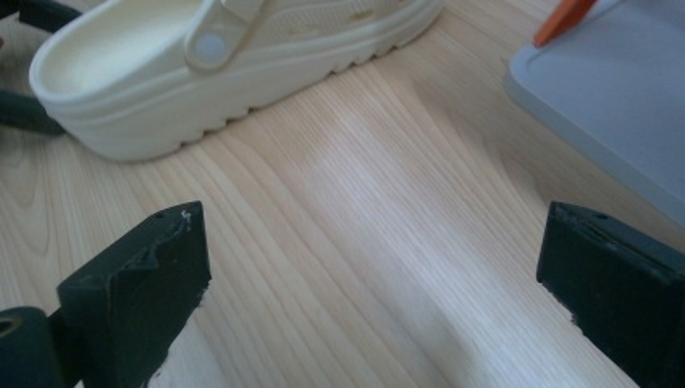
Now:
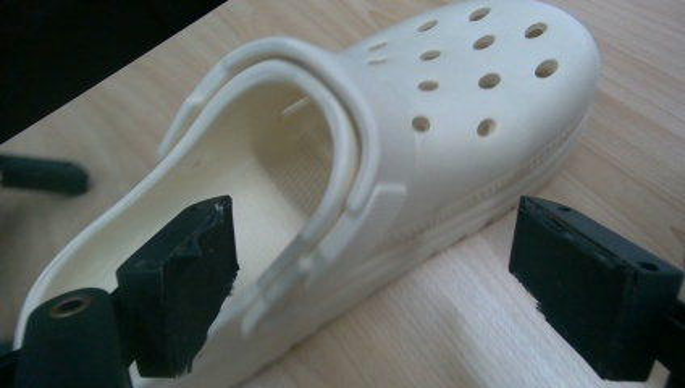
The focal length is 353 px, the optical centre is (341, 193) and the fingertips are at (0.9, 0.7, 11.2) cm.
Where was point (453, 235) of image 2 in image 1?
[347, 54]
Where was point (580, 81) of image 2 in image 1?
out of view
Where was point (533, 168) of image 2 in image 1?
[404, 5]
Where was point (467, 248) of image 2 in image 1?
[366, 77]
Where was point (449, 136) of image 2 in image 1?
out of view
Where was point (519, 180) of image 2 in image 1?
[392, 13]
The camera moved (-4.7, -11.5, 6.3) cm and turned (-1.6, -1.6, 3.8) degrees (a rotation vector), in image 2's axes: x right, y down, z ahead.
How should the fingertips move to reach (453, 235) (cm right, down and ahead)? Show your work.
Match in image 1: (347, 54)
Lens distortion: small
With the camera's turn undone = (347, 54) rotated by (1.6, 1.6, -3.8) degrees = (347, 42)
Disparity in y = 42 - 235 = -193 px
Pixels from centre = 42 - 193 = -151 px
Depth = (focal length × move down - pixels from centre × move ahead) / disparity = (353 × (-11.5) - (-151) × 6.3) / (-193) = (-4059.5 - (-951.3)) / (-193) = -3108.2 / (-193) = 16.1 cm
Right of the camera = (x - centre x) × depth / focal length = (453 - 341) × 16.1 / 353 = 5.1 cm
Down from the camera = (y - centre y) × depth / focal length = (235 - 193) × 16.1 / 353 = 1.9 cm
From the fingertips = (right, down, depth) - fingertips = (5.1, 1.9, 16.1) - (0.9, 0.7, 11.2) = (4.2, 1.2, 4.9) cm
Would the fingertips close on that exact spot? no
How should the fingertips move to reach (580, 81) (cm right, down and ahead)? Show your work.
Match in image 1: out of view, so can't triangulate
Depth ≈ 13.4 cm
Right of the camera = (x - centre x) × depth / focal length = (580 - 341) × 13.4 / 353 = 9.1 cm
Down from the camera = (y - centre y) × depth / focal length = (81 - 193) × 13.4 / 353 = -4.3 cm
From the fingertips = (right, down, depth) - fingertips = (9.1, -4.3, 13.4) - (0.9, 0.7, 11.2) = (8.2, -5.0, 2.2) cm
Would the fingertips close on that exact spot? no
